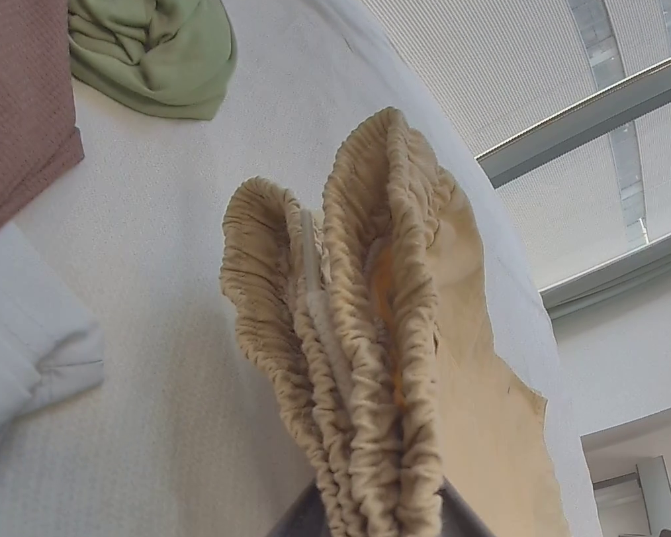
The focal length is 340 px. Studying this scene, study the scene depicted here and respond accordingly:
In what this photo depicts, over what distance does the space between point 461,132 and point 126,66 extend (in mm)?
1417

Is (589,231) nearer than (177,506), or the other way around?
(177,506)

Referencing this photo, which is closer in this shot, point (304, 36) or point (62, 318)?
point (62, 318)

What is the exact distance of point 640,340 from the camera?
4.774 ft

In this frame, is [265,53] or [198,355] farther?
[265,53]

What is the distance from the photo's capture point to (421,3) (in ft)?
3.113

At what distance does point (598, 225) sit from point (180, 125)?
198.9 centimetres

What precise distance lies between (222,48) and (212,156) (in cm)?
5.7

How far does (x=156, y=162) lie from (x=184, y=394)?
93 mm

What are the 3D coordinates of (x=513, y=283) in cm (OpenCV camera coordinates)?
(40.2, 3.0, 71.4)

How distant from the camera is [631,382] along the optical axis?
1.409 metres

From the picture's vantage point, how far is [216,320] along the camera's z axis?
0.416ft

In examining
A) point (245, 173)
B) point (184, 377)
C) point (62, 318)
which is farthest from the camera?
point (245, 173)

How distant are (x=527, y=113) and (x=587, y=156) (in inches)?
13.60

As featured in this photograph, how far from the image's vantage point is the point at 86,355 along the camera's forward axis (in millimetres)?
83

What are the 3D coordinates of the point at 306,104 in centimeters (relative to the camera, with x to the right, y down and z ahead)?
(-2.4, -12.6, 25.3)

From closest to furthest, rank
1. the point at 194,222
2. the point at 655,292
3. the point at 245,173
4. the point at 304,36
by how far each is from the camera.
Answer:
1. the point at 194,222
2. the point at 245,173
3. the point at 304,36
4. the point at 655,292

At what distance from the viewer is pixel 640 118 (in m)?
1.044

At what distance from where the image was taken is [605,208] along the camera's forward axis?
1.416m

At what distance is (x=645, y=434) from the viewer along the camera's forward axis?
1.545m

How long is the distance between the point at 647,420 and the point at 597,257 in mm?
1003

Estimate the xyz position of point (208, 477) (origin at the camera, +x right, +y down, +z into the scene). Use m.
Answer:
(-0.043, 0.067, 0.098)

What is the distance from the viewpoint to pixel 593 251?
1637mm
